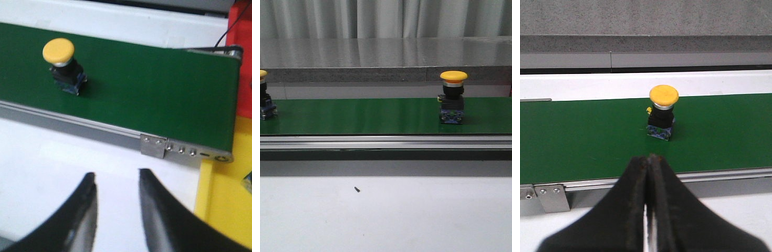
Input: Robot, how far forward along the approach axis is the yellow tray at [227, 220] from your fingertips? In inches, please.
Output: 6.7 inches.
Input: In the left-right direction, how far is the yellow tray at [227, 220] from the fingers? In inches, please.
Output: Right by 5.5 inches.
